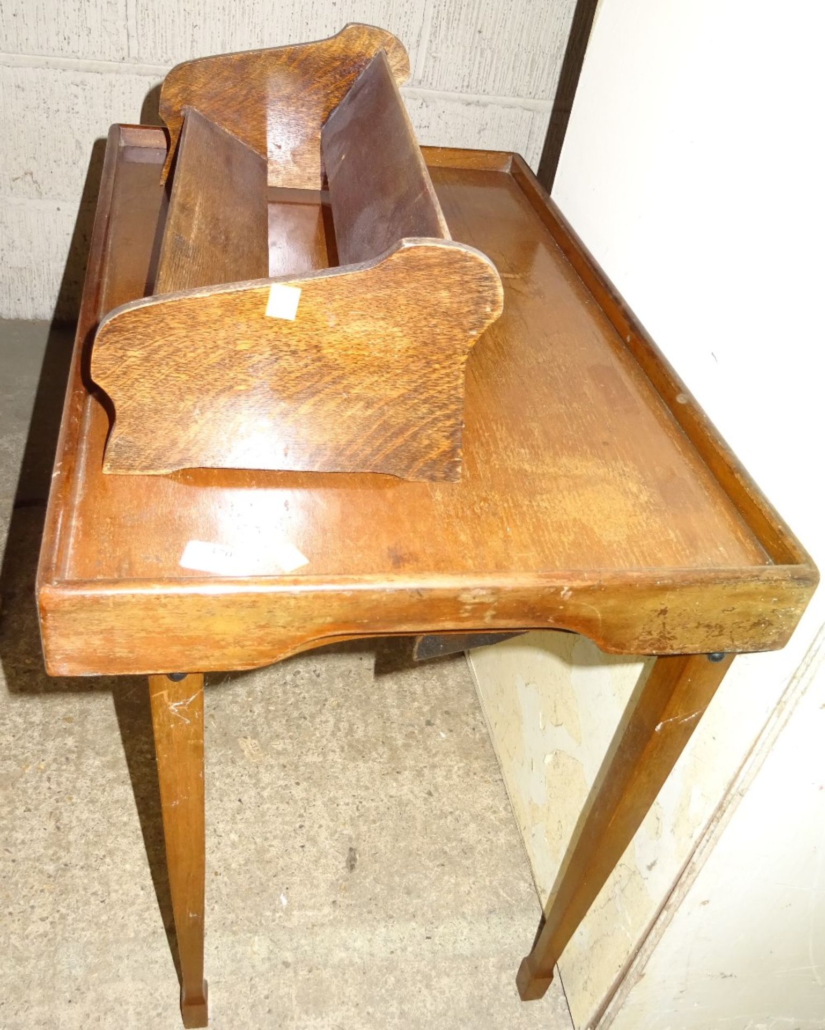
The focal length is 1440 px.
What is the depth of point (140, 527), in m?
0.934
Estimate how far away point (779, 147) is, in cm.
104.1
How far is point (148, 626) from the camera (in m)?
0.906
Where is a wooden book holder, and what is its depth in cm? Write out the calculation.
Pixel: (297, 324)
Endpoints: (279, 466), (322, 40)
Size in the image = sqrt((322 - 279)^2 + (466 - 40)^2) = 428 px
Actual size: about 29.0 cm
Distance from the camera = focal length * actual size / size in the image = 1440 * 29.0 / 428 = 97.6 cm
